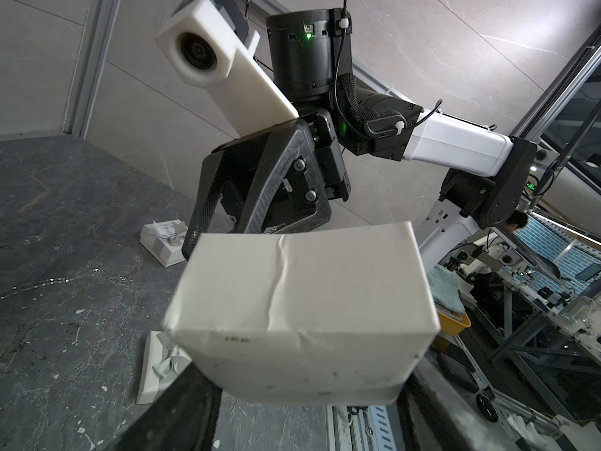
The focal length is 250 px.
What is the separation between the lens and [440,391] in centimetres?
6.2

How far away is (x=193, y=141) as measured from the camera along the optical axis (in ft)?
2.276

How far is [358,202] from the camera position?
74.0 centimetres

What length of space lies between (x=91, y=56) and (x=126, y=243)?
1.545 feet

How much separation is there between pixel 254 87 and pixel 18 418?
336 mm

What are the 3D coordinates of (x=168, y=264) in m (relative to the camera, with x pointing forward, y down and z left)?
(0.456, 0.064, 0.231)

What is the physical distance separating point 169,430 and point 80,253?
17.42 inches

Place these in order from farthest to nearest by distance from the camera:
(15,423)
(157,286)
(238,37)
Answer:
1. (157,286)
2. (15,423)
3. (238,37)

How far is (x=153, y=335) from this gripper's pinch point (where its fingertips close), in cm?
32.1

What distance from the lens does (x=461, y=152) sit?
1.040ft

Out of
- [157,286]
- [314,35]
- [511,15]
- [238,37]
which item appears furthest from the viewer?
[511,15]

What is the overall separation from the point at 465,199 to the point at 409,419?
1.305 feet

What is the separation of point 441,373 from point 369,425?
429mm

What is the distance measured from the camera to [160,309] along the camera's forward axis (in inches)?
15.33

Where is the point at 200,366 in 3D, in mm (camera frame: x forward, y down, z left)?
(64, 32, 25)

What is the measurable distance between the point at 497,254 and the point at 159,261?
931 mm

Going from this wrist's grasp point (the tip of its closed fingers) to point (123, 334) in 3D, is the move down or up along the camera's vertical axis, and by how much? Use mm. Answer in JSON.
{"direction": "down", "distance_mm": 84}

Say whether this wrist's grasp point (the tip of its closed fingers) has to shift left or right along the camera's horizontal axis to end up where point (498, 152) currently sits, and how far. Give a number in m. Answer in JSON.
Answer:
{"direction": "right", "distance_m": 0.267}

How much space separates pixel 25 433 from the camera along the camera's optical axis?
0.769 feet

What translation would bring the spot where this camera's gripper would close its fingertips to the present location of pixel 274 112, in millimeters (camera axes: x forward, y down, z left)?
(68, -117, 20)

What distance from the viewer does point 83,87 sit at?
62.4 cm

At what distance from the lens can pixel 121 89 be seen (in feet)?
2.132

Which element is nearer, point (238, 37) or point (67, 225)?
point (238, 37)

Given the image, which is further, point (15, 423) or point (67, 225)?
point (67, 225)

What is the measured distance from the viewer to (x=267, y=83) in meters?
0.155

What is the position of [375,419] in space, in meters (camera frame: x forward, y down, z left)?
(0.430, 0.304, -0.126)

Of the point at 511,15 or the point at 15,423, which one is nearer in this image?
the point at 15,423
